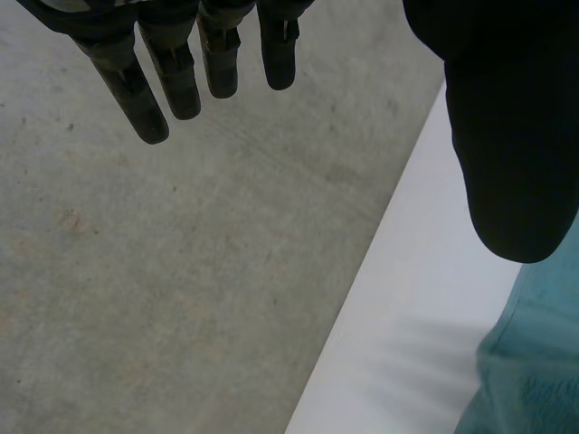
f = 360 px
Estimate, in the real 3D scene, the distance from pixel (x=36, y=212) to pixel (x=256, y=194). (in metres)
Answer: About 0.305 metres.
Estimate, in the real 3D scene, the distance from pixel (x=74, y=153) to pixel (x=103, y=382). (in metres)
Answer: About 0.319 metres.
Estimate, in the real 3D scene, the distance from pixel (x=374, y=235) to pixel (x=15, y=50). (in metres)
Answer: About 0.610 metres.
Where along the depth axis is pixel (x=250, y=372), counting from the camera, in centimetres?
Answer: About 51.4 centimetres.
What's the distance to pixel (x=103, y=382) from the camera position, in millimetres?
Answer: About 464 millimetres.
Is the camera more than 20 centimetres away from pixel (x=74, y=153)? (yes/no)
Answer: Yes.
